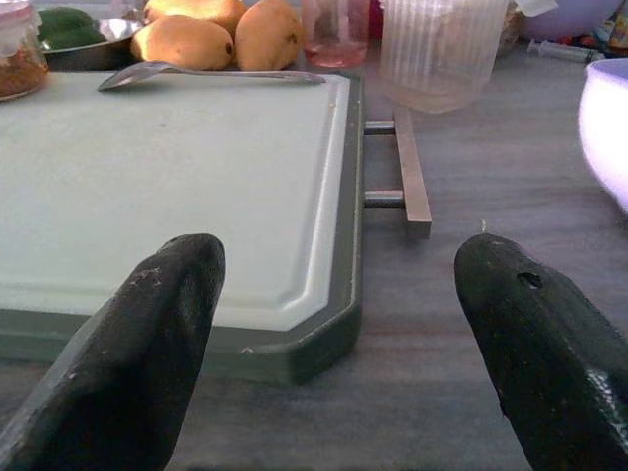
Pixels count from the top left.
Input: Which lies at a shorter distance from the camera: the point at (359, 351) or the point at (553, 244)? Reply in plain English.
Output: Of the two, the point at (359, 351) and the point at (553, 244), the one nearest the camera is the point at (359, 351).
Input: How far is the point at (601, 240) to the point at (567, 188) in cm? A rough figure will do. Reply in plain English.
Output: The vector from the point at (601, 240) to the point at (567, 188) has a length of 5cm.
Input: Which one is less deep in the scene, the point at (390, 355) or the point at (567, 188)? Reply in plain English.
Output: When the point at (390, 355) and the point at (567, 188) are compared by distance to the camera, the closer is the point at (390, 355).
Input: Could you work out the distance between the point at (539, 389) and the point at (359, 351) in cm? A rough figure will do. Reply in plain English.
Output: Between the point at (539, 389) and the point at (359, 351), the distance is 8cm.
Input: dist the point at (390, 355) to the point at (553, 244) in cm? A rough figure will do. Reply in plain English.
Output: In the real scene, the point at (390, 355) and the point at (553, 244) are separated by 10cm, point to point.
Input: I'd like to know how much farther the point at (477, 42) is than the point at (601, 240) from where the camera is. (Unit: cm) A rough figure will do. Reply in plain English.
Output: Seen from the camera, the point at (477, 42) lies further off than the point at (601, 240) by about 11cm.
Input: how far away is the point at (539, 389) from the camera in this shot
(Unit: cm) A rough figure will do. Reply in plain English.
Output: The camera is separated from the point at (539, 389) by 7cm.
